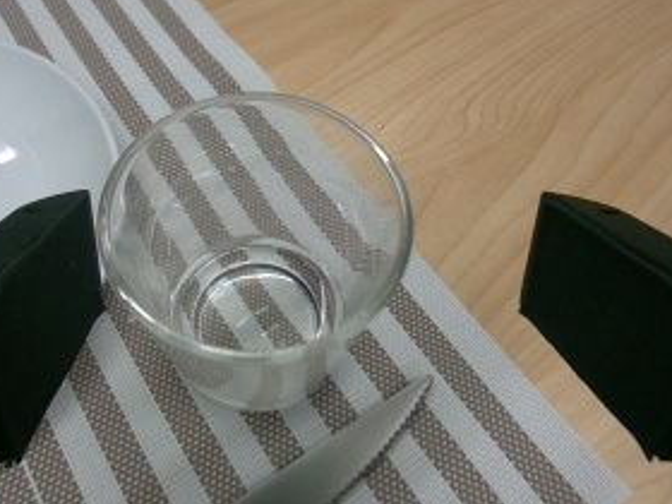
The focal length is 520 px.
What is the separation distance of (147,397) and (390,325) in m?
0.093

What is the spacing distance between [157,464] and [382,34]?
0.761 feet

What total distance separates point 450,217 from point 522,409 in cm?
8.1

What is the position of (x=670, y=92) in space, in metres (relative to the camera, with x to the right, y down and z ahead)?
(0.170, -0.082, 0.282)

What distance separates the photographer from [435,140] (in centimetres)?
24.9

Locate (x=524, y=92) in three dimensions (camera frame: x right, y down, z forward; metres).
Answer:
(0.094, -0.080, 0.270)

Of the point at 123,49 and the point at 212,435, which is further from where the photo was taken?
the point at 123,49

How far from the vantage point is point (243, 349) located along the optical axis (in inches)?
7.55

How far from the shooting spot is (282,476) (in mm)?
170

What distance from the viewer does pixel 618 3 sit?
12.26 inches

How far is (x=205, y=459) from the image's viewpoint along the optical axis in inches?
6.83

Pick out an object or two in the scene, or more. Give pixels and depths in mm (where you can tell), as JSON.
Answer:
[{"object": "striped woven placemat", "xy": [478, 418], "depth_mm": 192}, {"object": "clear round drinking glass", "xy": [255, 248]}, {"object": "serrated metal knife", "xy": [337, 459], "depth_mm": 174}]

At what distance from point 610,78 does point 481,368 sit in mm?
179

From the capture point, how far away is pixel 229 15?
0.273m

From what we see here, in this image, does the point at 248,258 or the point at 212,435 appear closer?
the point at 212,435

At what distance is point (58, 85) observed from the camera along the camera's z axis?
0.710 feet

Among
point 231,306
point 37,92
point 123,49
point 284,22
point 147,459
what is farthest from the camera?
point 284,22

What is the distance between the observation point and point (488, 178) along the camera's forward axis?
9.54 inches
